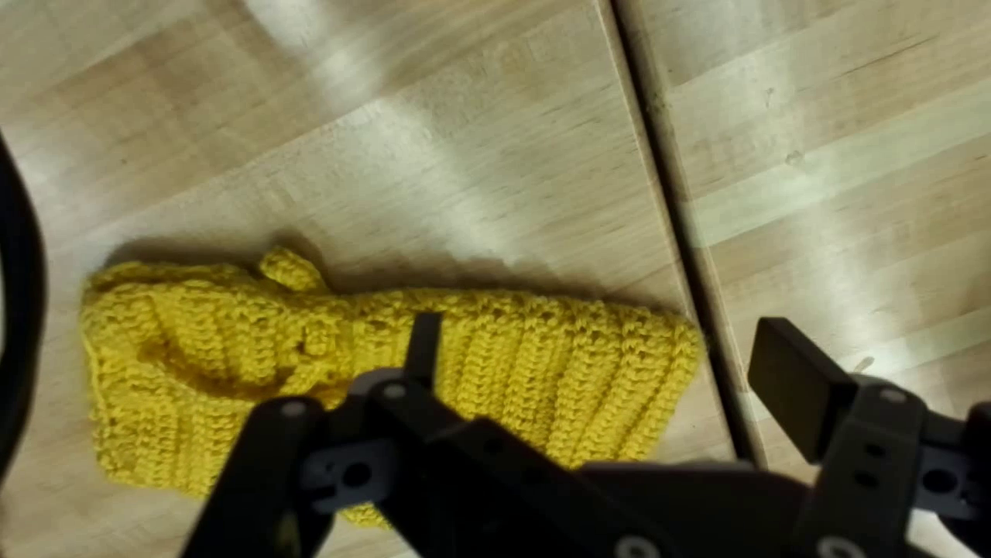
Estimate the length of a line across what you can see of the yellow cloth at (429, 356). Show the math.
Real size ≈ 27.8 cm
Opposite edges: (89, 384), (697, 334)
Size in the image = √((697 − 89)² + (384 − 334)²) = 610 px
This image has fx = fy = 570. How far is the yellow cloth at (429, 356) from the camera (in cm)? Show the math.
Distance from the camera = focal length × real size ÷ size in the image = 570 × 27.8 ÷ 610 = 26.0 cm
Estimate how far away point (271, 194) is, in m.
0.232
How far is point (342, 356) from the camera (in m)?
0.257
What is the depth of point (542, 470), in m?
0.087
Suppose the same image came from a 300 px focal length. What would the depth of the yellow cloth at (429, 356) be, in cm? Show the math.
Distance from the camera = focal length × real size ÷ size in the image = 300 × 27.8 ÷ 610 = 13.7 cm
